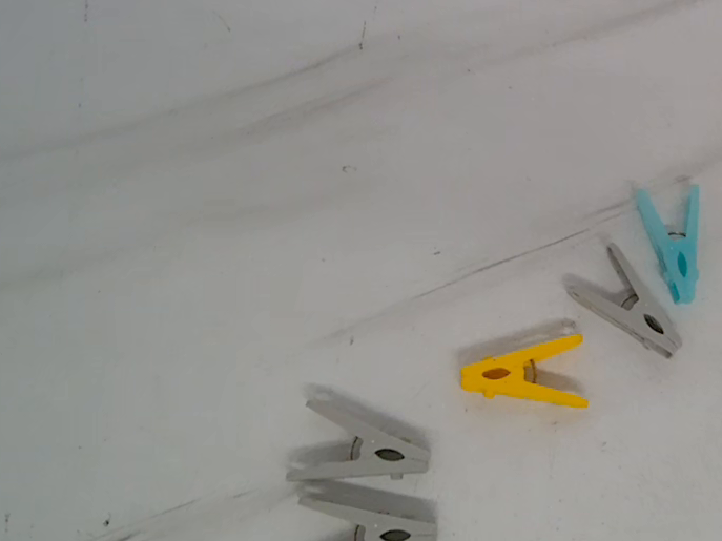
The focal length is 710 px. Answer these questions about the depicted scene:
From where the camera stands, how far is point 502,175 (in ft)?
1.12

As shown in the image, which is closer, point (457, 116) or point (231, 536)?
point (231, 536)

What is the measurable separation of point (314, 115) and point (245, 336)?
0.11 m

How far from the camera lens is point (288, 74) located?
0.38m

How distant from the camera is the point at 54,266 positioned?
36.2cm

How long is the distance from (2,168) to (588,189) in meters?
0.27

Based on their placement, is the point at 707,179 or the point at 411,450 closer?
the point at 411,450

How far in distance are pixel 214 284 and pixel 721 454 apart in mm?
236

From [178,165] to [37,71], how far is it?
8.4 cm

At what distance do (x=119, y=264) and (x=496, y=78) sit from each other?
0.19m

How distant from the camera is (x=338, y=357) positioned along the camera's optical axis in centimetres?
32.7

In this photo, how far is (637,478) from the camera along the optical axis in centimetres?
28.9

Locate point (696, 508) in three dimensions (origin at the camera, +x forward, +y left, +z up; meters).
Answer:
(0.281, -0.142, -0.097)

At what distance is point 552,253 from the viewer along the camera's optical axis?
32.4 centimetres

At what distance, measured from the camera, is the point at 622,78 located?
0.35 meters

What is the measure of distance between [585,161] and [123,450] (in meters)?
0.23

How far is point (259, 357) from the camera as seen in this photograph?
333mm

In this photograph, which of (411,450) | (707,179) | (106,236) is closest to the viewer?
(411,450)

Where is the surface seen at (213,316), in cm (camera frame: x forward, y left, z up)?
(34.3, 5.8, -1.8)

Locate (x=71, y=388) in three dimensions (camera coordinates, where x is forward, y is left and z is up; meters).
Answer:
(0.343, 0.112, -0.045)

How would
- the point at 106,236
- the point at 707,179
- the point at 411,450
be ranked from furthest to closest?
1. the point at 106,236
2. the point at 707,179
3. the point at 411,450

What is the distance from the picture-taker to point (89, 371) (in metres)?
0.34
